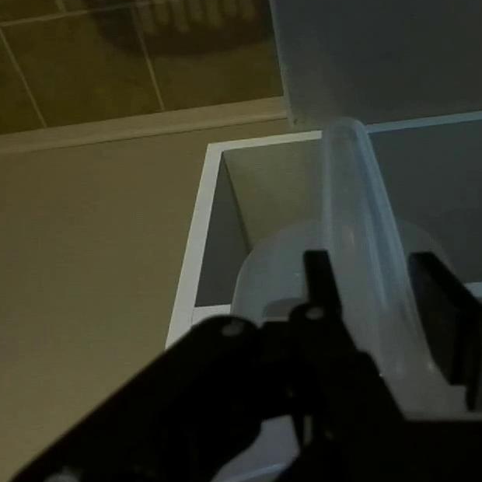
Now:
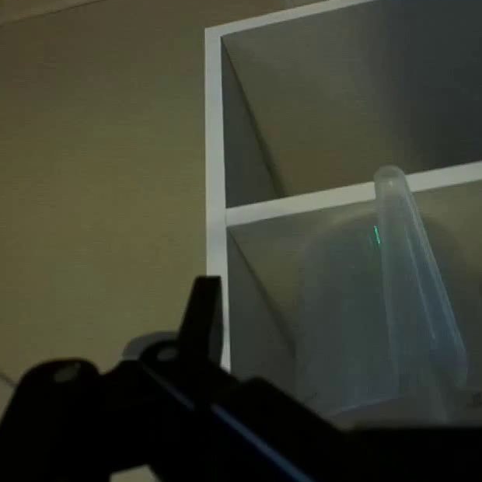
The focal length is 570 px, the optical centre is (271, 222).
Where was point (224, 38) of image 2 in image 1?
[225, 153]
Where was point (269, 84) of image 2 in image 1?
[265, 204]
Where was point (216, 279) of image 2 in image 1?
on the gripper
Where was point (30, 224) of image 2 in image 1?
[13, 338]
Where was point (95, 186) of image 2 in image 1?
[88, 306]
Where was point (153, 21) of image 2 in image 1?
[176, 161]
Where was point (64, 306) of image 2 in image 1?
[25, 430]
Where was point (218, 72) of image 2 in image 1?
[212, 182]
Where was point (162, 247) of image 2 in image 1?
hidden
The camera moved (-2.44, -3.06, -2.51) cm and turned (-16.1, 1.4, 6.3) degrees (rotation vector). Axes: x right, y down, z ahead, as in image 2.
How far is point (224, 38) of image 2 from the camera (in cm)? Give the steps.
Same point in image 1: (225, 153)
Lens distortion: small
Without the rotation = (225, 153) rotated by (16.1, -1.4, -6.3) degrees = (190, -13)
Shift in y = -13 - 38 = -51 px
Pixels from centre = -13 - 222 = -235 px
Depth = (focal length · move down - pixels from centre · move ahead) / shift = (570 · (-3.06) - (-235) · (-2.51)) / (-51) = (-1744.2 - 589.85) / (-51) = -2334.05 / (-51) = 45.8 cm
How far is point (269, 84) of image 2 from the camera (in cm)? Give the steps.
Same point in image 1: (265, 204)
Lens distortion: small
Without the rotation = (265, 204) rotated by (16.1, -1.4, -6.3) degrees = (239, 40)
Shift in y = 40 - 84 = -44 px
Pixels from centre = 40 - 222 = -182 px
Depth = (focal length · move down - pixels from centre · move ahead) / shift = (570 · (-3.06) - (-182) · (-2.51)) / (-44) = (-1744.2 - 456.82) / (-44) = -2201.02 / (-44) = 50.0 cm
